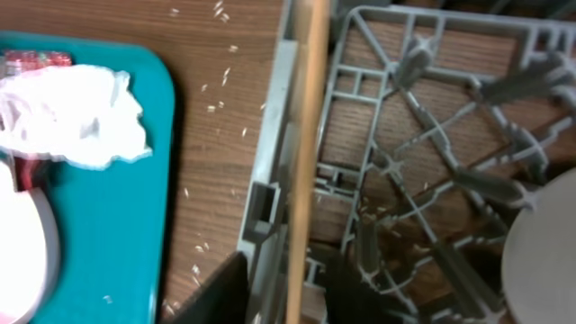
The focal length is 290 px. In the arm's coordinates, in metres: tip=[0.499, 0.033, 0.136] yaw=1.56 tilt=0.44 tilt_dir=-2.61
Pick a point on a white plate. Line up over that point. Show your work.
White plate: at (538, 259)
Where the gripper would land: (327, 198)
Error right in the image ≈ 0.110 m
Error up in the image ≈ -0.015 m
Image right, in the arm's axes = (cos(yaw), sin(yaw)) = (cos(1.56), sin(1.56)) = (0.011, 1.000)
Image up, in the arm's axes = (-sin(yaw), cos(yaw)) = (-1.000, 0.011)
Move = error right * image right + error up * image up = 0.110 * (0.011, 1.000) + (-0.015) * (-1.000, 0.011) = (0.016, 0.110) m
Goal = tip + move = (0.499, 0.033) + (0.016, 0.110) = (0.515, 0.143) m
Distance to move = sqrt(0.016^2 + 0.110^2) = 0.111 m
Lined up before moving (within 0.02 m)? 0.111 >= 0.02, so no
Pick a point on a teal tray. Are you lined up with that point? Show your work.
Teal tray: at (109, 202)
Where the gripper would land: (327, 198)
Error right in the image ≈ -0.212 m
Error up in the image ≈ -0.017 m
Image right, in the arm's axes = (cos(yaw), sin(yaw)) = (cos(1.56), sin(1.56)) = (0.011, 1.000)
Image up, in the arm's axes = (-sin(yaw), cos(yaw)) = (-1.000, 0.011)
Move = error right * image right + error up * image up = -0.212 * (0.011, 1.000) + (-0.017) * (-1.000, 0.011) = (0.015, -0.212) m
Goal = tip + move = (0.499, 0.033) + (0.015, -0.212) = (0.514, -0.179) m
Distance to move = sqrt(0.015^2 + (-0.212)^2) = 0.213 m
Lined up (within 0.02 m)? 0.213 >= 0.02, so no
